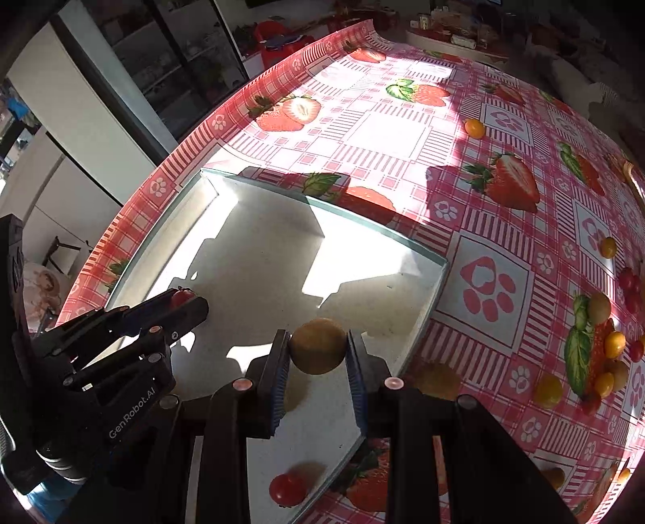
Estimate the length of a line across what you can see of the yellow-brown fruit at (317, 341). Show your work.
Real size: about 2.7 cm
Edge pixels: (317, 318), (317, 375)
Size in the image = 375 - 318 = 57 px
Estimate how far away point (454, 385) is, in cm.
10.6
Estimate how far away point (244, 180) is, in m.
0.172
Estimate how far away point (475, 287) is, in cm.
13.9
